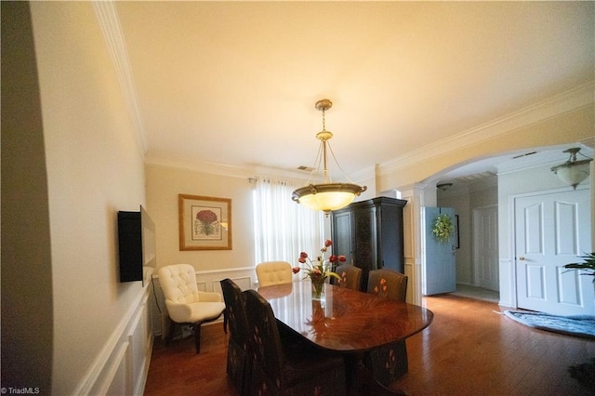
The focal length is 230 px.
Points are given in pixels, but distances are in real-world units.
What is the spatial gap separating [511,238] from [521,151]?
8.54 feet

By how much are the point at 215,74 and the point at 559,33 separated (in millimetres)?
2258

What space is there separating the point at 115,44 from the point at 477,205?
7.30m

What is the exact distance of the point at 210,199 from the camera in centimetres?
373

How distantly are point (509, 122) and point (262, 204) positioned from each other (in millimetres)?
3416

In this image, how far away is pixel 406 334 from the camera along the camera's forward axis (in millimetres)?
1385

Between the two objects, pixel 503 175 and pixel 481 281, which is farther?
pixel 481 281

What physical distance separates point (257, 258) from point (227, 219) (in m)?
0.85

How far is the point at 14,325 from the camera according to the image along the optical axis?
0.59 meters

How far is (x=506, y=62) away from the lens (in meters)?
1.65

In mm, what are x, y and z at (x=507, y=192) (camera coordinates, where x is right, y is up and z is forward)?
(3901, 95, 4305)

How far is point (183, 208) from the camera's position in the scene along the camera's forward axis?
351 cm

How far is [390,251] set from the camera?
11.6 ft

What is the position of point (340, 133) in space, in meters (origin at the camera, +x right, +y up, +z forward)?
(0.52, 0.77, 2.77)

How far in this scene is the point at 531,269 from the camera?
155 inches

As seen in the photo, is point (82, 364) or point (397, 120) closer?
point (82, 364)

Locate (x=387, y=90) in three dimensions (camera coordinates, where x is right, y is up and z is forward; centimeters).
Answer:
(76, 90, 195)

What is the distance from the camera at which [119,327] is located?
133cm

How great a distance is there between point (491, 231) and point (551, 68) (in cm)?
504

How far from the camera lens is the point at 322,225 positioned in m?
4.72

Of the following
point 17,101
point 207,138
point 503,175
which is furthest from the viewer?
point 503,175

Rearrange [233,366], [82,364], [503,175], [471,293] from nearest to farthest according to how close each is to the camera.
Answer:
[82,364], [233,366], [503,175], [471,293]

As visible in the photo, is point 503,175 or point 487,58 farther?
point 503,175
